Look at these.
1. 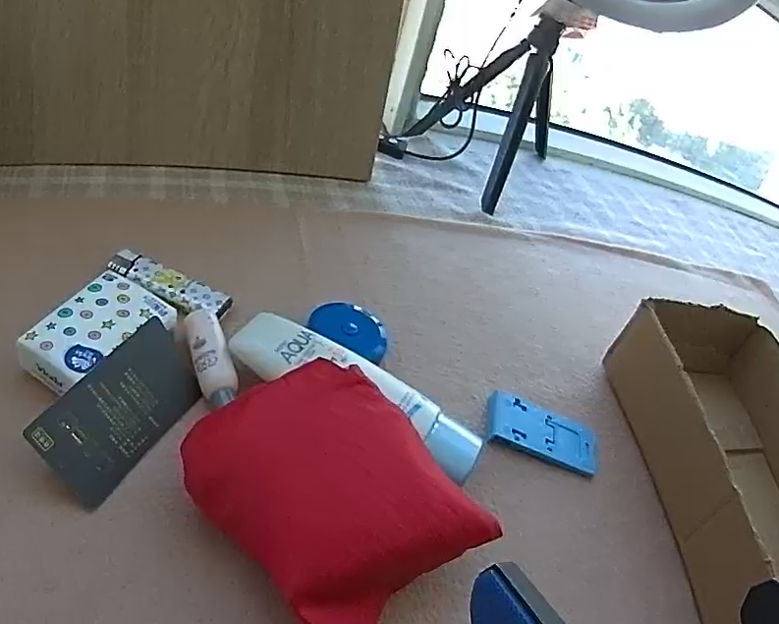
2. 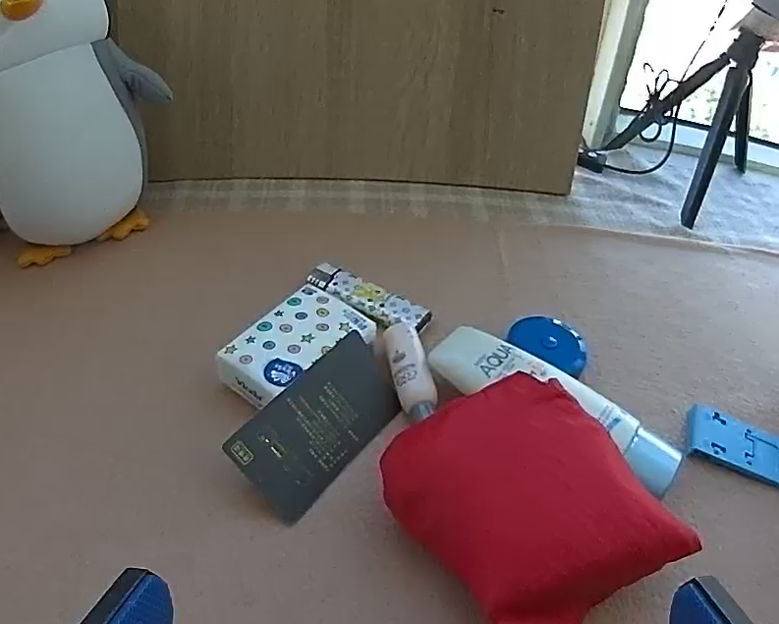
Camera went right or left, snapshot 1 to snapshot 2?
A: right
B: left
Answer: B
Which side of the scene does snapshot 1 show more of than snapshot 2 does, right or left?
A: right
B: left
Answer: A
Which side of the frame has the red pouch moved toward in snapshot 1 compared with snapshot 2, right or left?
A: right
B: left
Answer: B
